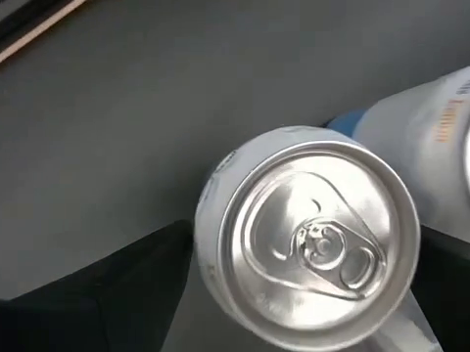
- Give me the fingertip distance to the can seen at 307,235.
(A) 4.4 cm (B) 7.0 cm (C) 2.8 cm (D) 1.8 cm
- C
